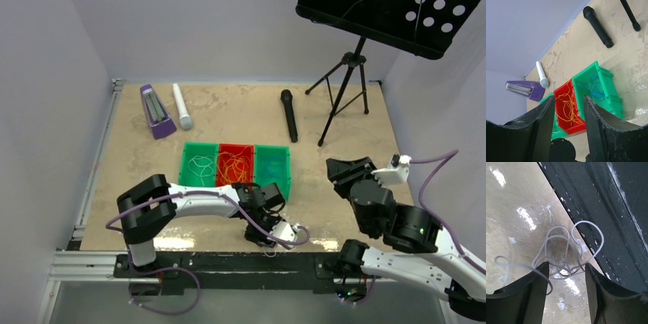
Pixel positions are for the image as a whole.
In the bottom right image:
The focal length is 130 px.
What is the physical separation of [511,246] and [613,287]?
12.4 cm

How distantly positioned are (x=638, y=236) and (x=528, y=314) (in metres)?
0.146

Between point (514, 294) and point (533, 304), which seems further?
point (533, 304)

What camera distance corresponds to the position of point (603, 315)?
0.209ft

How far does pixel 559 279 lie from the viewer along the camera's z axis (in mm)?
172

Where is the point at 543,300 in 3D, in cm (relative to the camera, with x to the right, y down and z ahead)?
(-2.1, 5.2, 11.9)

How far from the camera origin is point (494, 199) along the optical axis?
145mm

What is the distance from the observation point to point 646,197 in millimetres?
144

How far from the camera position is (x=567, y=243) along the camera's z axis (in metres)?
0.160

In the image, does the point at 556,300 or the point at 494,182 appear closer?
the point at 494,182

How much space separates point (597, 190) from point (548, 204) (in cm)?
5.6

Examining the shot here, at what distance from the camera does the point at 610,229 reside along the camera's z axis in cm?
15.5

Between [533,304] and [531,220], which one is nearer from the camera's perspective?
[533,304]

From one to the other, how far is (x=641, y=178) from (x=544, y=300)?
0.533 ft

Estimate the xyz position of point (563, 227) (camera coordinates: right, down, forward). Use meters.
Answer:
(-0.004, -0.018, 0.155)

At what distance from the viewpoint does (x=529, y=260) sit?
163 mm

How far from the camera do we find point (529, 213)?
150 millimetres
